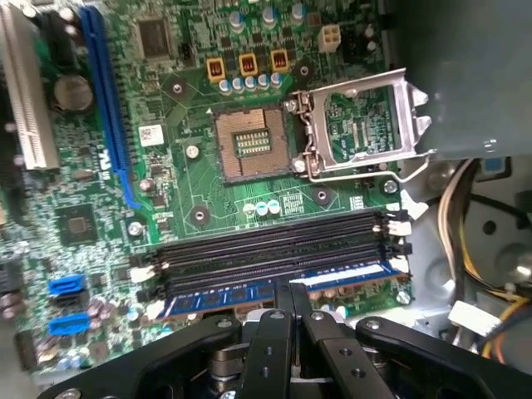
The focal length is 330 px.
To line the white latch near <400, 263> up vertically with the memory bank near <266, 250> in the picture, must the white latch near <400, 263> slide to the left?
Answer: yes
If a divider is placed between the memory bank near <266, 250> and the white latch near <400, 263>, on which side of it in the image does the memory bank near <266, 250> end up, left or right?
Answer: left
